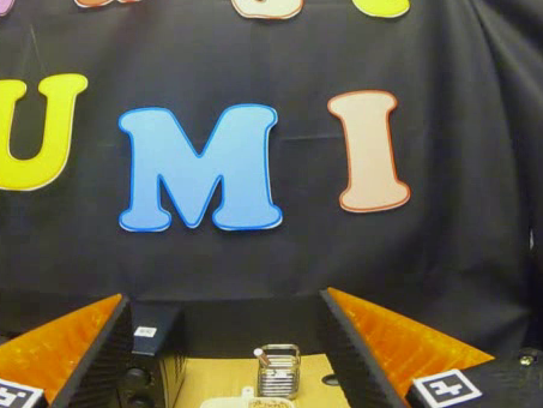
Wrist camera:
From the lens, the spot at (520, 58) is about 71.1 cm away.
The distance between the lens and the spot at (296, 345) is 80.7 cm.
The spot at (418, 127) appears at a camera distance of 80.4 cm.
